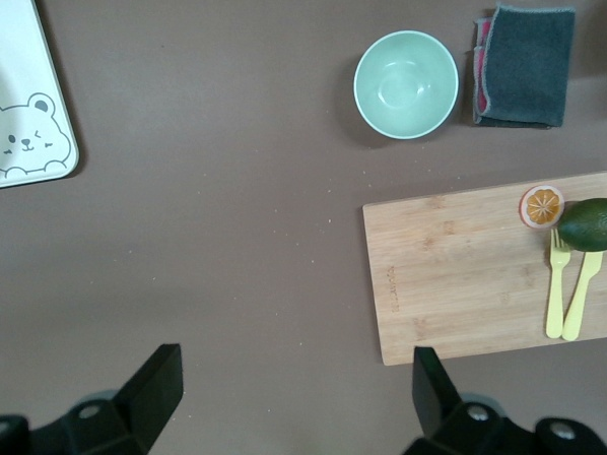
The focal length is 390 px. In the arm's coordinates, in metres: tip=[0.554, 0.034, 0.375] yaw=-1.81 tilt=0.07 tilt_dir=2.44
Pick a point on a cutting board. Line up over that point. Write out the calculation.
Cutting board: pixel (461, 271)
Spot straight below the gripper: (325, 207)
Gap right in the image ≈ 0.186 m
Gap up in the image ≈ -0.087 m
Image right, in the arm's axes = (cos(yaw), sin(yaw)) = (cos(-1.81), sin(-1.81)) = (-0.237, -0.972)
Image up, in the arm's axes = (-sin(yaw), cos(yaw)) = (0.972, -0.237)
Move = gap right · image right + gap up · image up = 0.186 · (-0.237, -0.972) + (-0.087) · (0.972, -0.237) = (-0.129, -0.160) m
Goal = tip + move = (0.554, 0.034) + (-0.129, -0.160) = (0.425, -0.126) m
Distance to move = √((-0.129)² + (-0.160)²) = 0.206 m
Lined up to begin with (within 0.02 m)? 0.206 ≥ 0.02, so no
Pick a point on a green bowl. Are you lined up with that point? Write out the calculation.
Green bowl: pixel (407, 73)
Spot straight below the gripper: (325, 207)
Gap right in the image ≈ 0.105 m
Gap up in the image ≈ 0.171 m
Image right, in the arm's axes = (cos(yaw), sin(yaw)) = (cos(-1.81), sin(-1.81)) = (-0.237, -0.972)
Image up, in the arm's axes = (-sin(yaw), cos(yaw)) = (0.972, -0.237)
Move = gap right · image right + gap up · image up = 0.105 · (-0.237, -0.972) + 0.171 · (0.972, -0.237) = (0.141, -0.143) m
Goal = tip + move = (0.554, 0.034) + (0.141, -0.143) = (0.695, -0.109) m
Distance to move = √(0.141² + (-0.143)²) = 0.201 m
Lined up (within 0.02 m)? 0.201 ≥ 0.02, so no
